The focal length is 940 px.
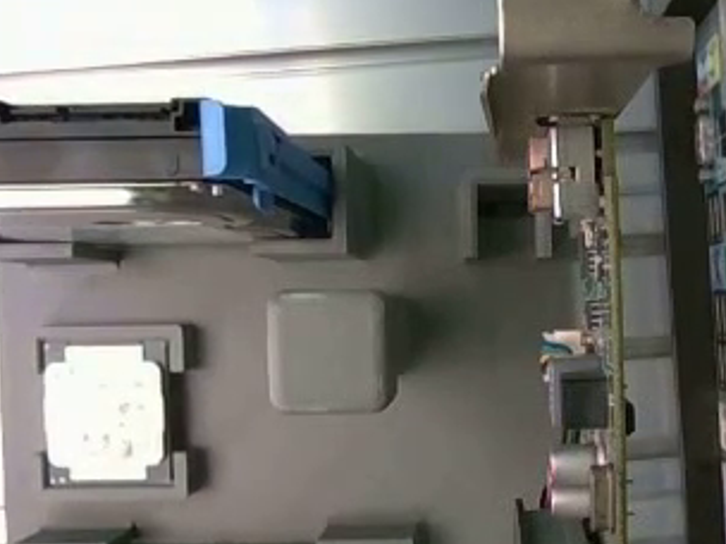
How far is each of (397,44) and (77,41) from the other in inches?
4.88

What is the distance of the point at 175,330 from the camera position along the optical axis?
36.2 cm

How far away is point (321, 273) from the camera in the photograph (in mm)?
367

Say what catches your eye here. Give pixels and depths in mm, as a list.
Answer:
- silver bracket (564,29): 132 mm

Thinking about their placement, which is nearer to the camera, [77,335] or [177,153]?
[177,153]

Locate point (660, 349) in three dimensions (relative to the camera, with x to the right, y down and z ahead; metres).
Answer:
(0.114, 0.030, 0.349)

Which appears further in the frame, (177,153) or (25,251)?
(25,251)

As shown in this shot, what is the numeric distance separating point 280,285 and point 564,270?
108 millimetres

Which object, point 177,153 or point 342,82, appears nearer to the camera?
point 177,153

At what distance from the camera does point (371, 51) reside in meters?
0.373

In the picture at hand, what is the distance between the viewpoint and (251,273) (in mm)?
370

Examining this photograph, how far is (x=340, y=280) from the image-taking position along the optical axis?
36.6 centimetres

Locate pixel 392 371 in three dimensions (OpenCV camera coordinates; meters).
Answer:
(0.008, 0.024, 0.227)

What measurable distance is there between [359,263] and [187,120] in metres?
0.154

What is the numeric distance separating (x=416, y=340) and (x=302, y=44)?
0.122 metres

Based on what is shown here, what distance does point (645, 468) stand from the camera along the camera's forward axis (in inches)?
13.74

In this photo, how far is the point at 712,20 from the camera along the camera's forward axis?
1.031 ft

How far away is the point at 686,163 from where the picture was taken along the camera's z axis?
0.335 meters
